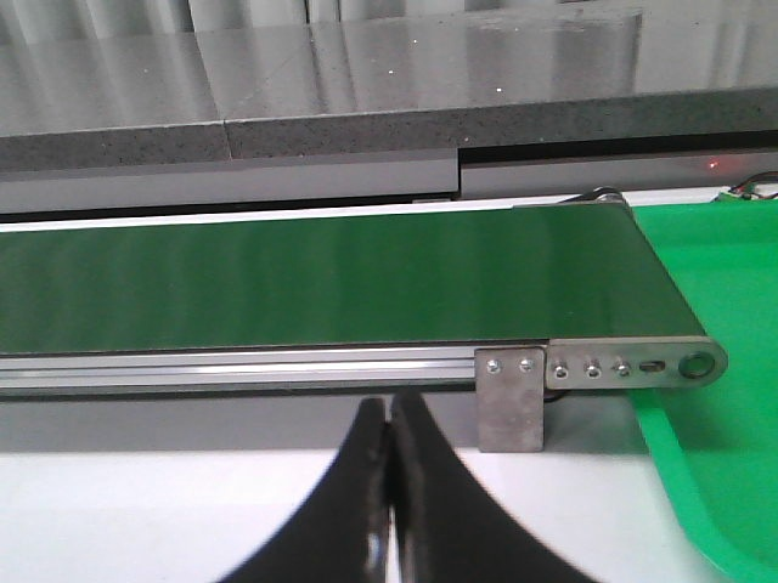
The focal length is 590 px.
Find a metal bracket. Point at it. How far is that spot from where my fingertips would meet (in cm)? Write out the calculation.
Where the fingertips would meet: pixel (397, 440), depth: about 11.7 cm
Metal bracket: pixel (508, 373), depth: about 28.9 cm
Forward = object depth - fingertip depth = 28.9 - 11.7 = 17.2 cm
Right of the fingertips: about 5.5 cm
Down from the fingertips: about 1.4 cm
Total distance = sqrt(forward^2 + right^2 + down^2) = sqrt(17.2^2 + 5.5^2 + 1.4^2) = 18.1 cm
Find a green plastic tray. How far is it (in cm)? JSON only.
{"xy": [711, 436], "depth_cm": 30.5}
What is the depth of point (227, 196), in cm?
60.4
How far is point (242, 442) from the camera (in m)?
0.347
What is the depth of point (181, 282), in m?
0.363
